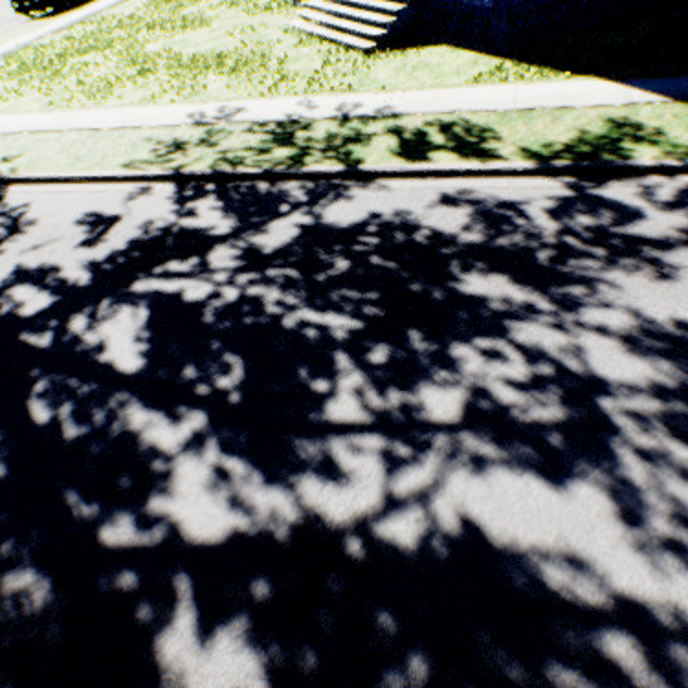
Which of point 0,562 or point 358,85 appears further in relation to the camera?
point 358,85

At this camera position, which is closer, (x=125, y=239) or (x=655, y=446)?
(x=655, y=446)

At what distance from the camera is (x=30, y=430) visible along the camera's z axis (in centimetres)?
563

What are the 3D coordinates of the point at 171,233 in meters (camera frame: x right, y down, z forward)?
(-2.42, -1.56, 8.18)

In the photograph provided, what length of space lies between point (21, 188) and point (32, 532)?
778 centimetres

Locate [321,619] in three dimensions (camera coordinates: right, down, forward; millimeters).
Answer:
(-142, 1767, 3927)

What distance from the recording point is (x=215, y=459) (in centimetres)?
502

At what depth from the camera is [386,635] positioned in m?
3.79

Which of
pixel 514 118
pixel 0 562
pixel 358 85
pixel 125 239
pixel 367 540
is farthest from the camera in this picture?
pixel 358 85

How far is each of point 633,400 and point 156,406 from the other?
4204mm

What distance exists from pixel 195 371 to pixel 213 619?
2503mm

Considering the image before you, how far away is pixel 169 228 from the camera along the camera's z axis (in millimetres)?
8310

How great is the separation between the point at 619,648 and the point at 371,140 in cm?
776

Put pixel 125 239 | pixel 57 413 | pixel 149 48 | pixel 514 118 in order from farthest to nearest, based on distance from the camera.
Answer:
1. pixel 149 48
2. pixel 514 118
3. pixel 125 239
4. pixel 57 413

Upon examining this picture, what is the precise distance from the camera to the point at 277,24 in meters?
17.0

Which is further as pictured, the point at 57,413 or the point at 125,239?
the point at 125,239

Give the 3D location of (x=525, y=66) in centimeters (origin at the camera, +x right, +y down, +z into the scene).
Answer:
(354, -542, 1107)

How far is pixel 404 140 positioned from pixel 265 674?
301 inches

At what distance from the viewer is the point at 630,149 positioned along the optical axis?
7.74m

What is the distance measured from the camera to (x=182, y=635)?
3.99m

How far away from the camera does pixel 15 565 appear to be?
15.0 ft

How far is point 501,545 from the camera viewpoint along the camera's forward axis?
13.4 ft

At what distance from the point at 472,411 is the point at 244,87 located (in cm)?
1047
